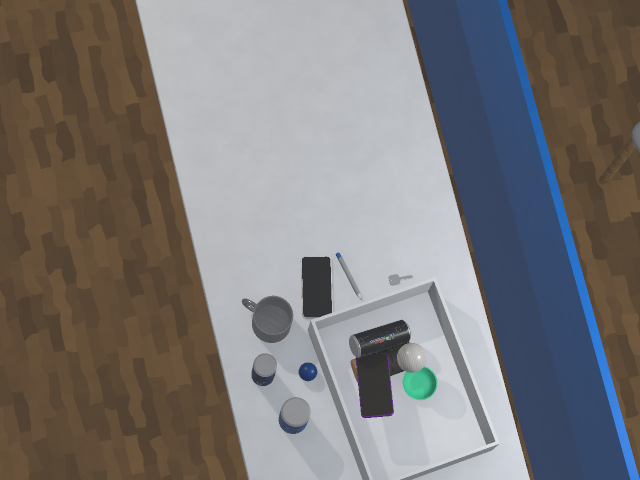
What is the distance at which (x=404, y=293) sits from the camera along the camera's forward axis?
4.58 meters

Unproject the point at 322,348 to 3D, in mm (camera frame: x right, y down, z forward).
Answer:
(6, 241, 4500)

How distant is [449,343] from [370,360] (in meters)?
0.20

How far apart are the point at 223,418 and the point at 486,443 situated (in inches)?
41.03

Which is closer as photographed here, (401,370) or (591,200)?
(401,370)

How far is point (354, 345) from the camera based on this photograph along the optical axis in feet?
14.81

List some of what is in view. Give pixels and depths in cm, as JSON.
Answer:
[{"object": "ball", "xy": [411, 357], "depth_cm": 449.3}]

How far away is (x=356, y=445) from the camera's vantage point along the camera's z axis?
14.645ft

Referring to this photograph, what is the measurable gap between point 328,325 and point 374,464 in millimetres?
333

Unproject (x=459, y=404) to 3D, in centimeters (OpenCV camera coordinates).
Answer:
(31.8, 37.5, 461.0)

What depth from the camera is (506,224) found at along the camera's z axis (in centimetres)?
507.3

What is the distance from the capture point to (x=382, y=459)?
456.9 centimetres

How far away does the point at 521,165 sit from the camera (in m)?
4.77

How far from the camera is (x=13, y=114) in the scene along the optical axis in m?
5.57

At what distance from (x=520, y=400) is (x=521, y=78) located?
1120mm

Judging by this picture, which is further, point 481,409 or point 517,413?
point 517,413

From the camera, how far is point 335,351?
181.86 inches
